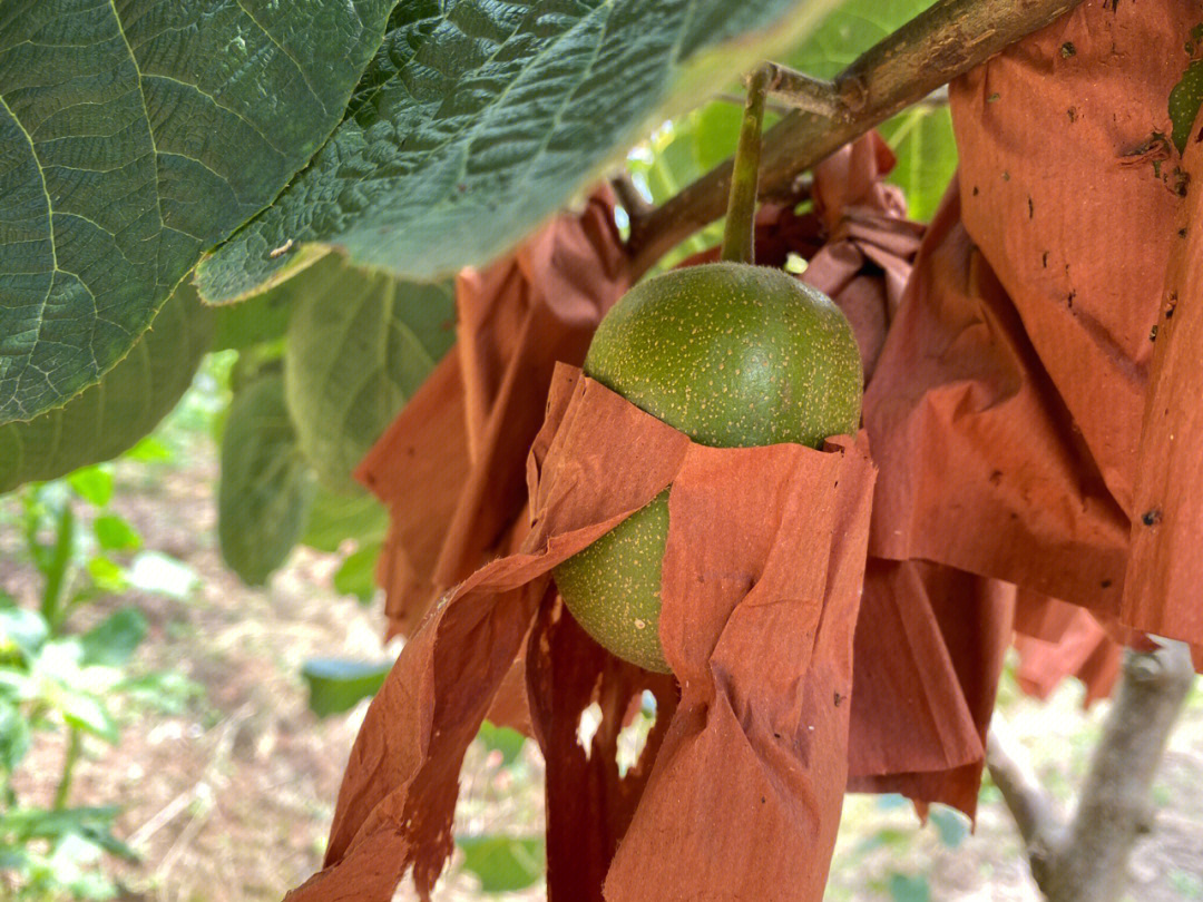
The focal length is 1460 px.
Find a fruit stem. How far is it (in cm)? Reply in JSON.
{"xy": [747, 175], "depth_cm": 26.7}
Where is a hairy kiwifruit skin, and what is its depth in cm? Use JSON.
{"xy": [716, 400], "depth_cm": 24.3}
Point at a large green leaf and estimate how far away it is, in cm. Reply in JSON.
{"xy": [358, 358], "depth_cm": 39.9}
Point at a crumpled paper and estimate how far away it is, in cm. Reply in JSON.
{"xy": [489, 408], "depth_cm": 30.4}
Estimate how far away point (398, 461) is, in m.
0.33
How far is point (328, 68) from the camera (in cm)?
22.7
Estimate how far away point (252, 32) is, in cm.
22.7
